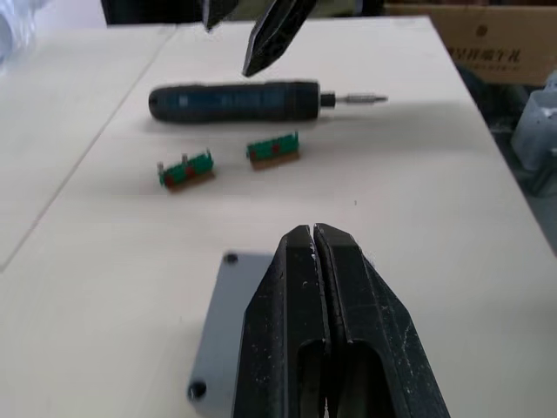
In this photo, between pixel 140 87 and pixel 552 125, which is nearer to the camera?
pixel 140 87

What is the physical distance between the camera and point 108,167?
0.33 metres

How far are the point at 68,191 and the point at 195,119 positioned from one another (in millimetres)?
134

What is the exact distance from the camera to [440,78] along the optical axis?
0.37m

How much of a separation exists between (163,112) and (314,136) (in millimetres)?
151

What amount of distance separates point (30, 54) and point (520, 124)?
4.495ft

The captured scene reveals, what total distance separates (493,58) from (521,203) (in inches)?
42.60

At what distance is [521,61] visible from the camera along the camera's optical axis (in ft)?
3.52

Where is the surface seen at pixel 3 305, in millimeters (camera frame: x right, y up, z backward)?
(-193, -68, -235)

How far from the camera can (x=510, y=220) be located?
0.24 m

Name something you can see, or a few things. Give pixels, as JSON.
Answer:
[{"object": "lid", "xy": [218, 327]}]

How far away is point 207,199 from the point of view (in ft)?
0.93

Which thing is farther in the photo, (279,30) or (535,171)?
(535,171)

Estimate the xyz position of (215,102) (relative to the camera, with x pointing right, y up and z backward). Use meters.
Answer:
(-0.061, 0.101, -0.329)

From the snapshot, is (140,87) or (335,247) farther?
(140,87)

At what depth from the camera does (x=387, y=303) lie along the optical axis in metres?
0.07

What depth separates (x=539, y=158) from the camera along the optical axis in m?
1.08

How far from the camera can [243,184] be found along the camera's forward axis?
293 mm
